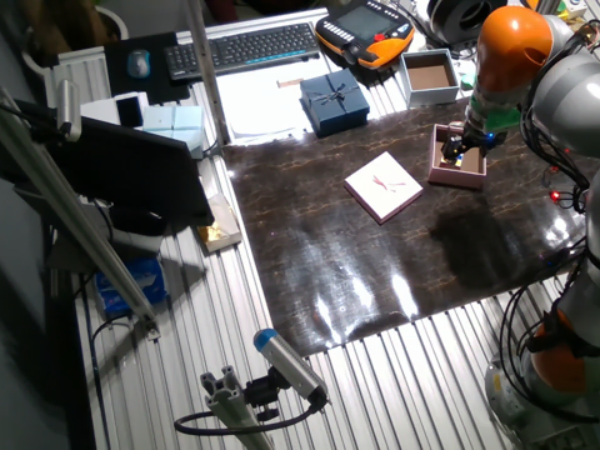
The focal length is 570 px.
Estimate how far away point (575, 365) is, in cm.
92.6
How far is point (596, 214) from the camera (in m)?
0.74
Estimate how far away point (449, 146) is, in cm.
124.4
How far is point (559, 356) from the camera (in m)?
0.94
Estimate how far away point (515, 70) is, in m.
0.98
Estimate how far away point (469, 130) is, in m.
1.21
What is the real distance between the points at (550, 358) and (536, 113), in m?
0.41
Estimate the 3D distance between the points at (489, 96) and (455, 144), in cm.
17.7
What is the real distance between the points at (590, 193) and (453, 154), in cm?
54.8
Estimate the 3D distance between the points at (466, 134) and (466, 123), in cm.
2.5
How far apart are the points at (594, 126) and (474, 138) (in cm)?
40.7
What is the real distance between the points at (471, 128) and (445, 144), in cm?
8.3
